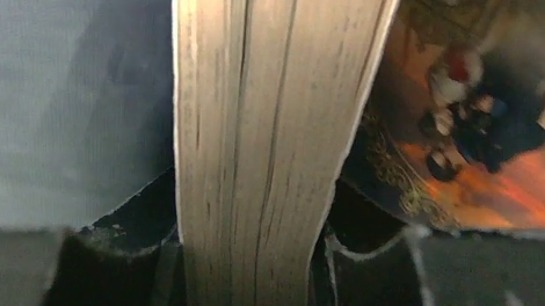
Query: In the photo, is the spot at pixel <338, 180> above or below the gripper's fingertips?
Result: The spot at pixel <338, 180> appears below the gripper's fingertips in the photo.
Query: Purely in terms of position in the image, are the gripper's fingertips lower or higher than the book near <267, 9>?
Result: The gripper's fingertips are lower in the image.
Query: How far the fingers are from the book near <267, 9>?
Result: Around 91 mm to the book near <267, 9>.
